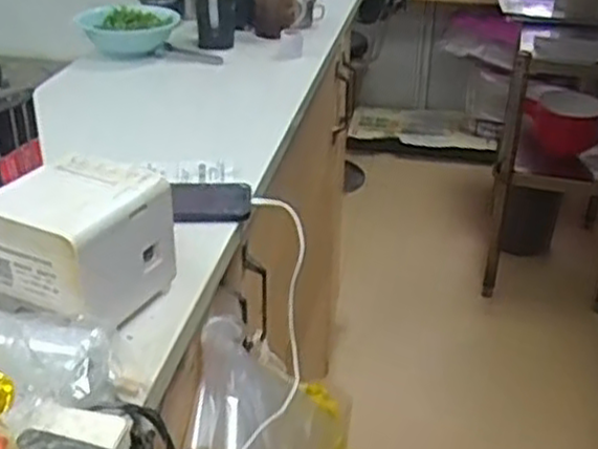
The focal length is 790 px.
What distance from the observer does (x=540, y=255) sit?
8.628 ft

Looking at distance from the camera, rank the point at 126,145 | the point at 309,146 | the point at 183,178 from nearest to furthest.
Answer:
the point at 183,178
the point at 126,145
the point at 309,146

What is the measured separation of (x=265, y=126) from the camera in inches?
55.97

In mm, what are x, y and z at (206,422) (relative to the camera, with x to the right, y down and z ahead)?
(-97, 208, 833)

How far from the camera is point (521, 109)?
236.5 cm

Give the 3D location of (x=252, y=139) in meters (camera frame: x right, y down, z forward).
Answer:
(-0.084, -0.157, 1.448)

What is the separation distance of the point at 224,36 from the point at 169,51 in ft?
0.322

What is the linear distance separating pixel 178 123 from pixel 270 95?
0.578 feet

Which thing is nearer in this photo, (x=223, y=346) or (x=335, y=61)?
(x=223, y=346)

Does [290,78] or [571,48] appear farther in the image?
[571,48]

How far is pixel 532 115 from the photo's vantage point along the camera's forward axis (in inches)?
94.24

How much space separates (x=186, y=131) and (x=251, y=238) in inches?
21.58

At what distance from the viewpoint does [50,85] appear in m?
1.351

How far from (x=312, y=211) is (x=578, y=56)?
2.918ft

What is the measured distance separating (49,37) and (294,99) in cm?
84.8

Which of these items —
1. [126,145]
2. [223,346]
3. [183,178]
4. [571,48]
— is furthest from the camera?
[571,48]

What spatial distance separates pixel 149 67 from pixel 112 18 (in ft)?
0.326

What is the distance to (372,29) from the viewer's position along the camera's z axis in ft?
8.189

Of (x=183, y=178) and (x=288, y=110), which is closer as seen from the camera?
(x=183, y=178)

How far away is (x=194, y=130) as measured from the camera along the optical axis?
1.419m

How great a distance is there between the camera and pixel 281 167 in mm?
1648

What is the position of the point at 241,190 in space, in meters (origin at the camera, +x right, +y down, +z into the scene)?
(-0.064, -0.038, 0.877)

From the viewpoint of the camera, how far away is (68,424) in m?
0.544
